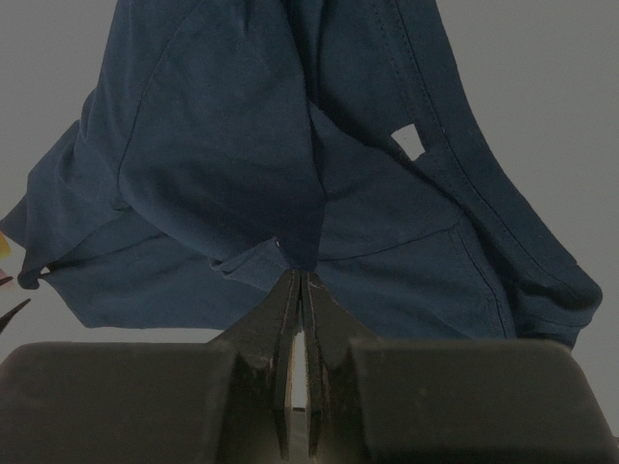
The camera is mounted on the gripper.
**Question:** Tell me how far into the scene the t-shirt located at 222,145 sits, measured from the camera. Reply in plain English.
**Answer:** 214 millimetres from the camera.

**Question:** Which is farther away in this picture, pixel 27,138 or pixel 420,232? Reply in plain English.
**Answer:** The more distant is pixel 27,138.

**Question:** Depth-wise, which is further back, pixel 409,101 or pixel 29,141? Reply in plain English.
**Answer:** Pixel 29,141 sits farther back.

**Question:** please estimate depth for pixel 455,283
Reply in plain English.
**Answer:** About 179 millimetres.

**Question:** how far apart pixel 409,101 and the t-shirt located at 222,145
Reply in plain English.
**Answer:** It comes to 108 millimetres.

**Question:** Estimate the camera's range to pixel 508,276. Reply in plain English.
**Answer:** The camera is 171 millimetres from pixel 508,276.

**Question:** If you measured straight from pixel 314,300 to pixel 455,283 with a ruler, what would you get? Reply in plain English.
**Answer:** roughly 98 millimetres

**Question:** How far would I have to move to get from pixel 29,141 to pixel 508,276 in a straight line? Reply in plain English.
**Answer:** Estimated: 435 millimetres.

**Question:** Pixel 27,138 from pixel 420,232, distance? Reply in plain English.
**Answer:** approx 398 millimetres

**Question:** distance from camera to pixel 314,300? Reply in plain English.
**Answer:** 109 millimetres or so.

